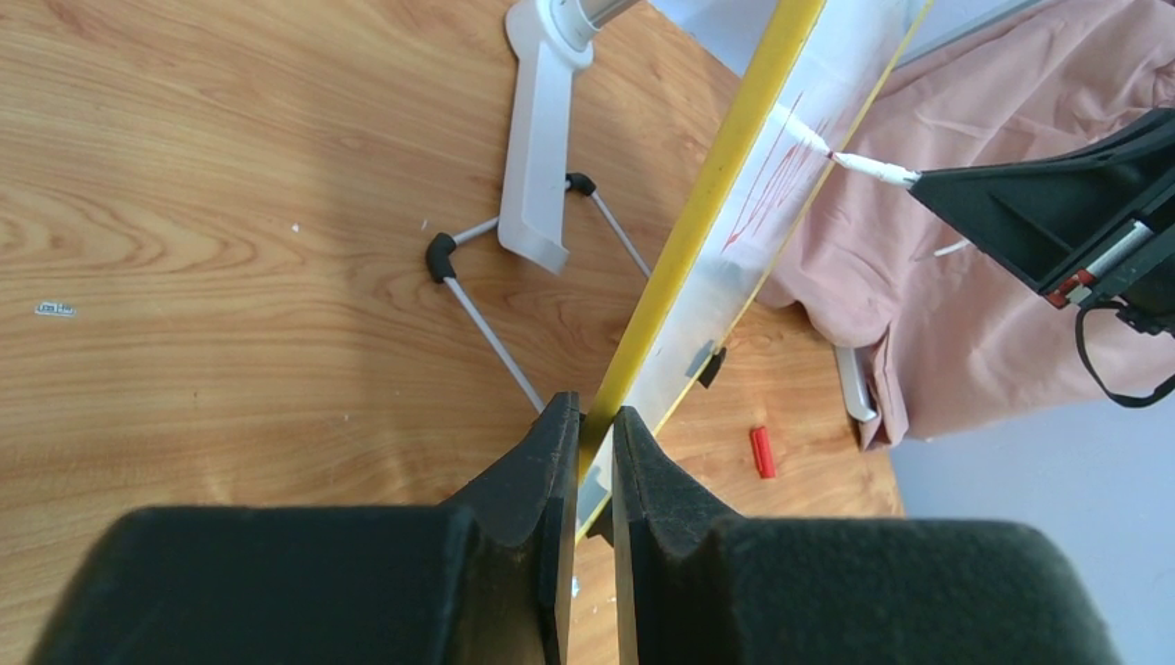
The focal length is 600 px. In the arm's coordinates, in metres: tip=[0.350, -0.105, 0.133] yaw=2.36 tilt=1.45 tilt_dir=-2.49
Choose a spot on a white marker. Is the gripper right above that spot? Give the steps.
White marker: at (891, 173)
Spot straight below the gripper: (353, 494)
Gap right in the picture ≈ 0.176 m
Gap up in the picture ≈ 0.182 m
Picture right, in the arm's axes = (cos(yaw), sin(yaw)) = (cos(2.36), sin(2.36)) = (-0.710, 0.704)
Picture up, in the arm's axes = (-sin(yaw), cos(yaw)) = (-0.704, -0.710)
Move = gap right × picture right + gap up × picture up = 0.176 × (-0.710, 0.704) + 0.182 × (-0.704, -0.710) = (-0.253, -0.005) m
Goal = tip + move = (0.350, -0.105) + (-0.253, -0.005) = (0.097, -0.110) m
Length of the move = √((-0.253)² + (-0.005)²) = 0.253 m
Lined up (within 0.02 m)? 0.253 ≥ 0.02, so no
